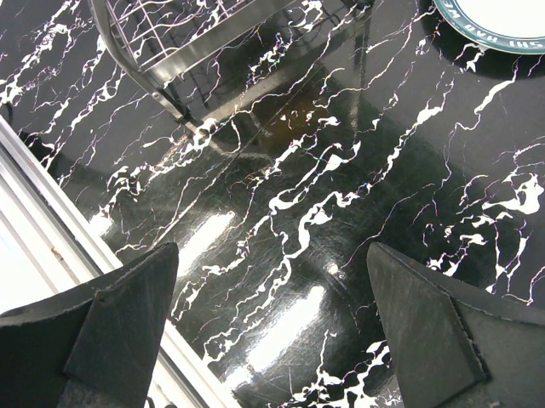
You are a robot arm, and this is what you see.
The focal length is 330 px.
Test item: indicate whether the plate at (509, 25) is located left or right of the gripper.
From what I can see, right.
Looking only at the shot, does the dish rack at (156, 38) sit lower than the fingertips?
No.
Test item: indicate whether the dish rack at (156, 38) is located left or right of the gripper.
From what I can see, left.
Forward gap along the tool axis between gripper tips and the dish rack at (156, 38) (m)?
0.377 meters in the pointing direction.
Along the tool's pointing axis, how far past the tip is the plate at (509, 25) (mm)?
282 millimeters forward.
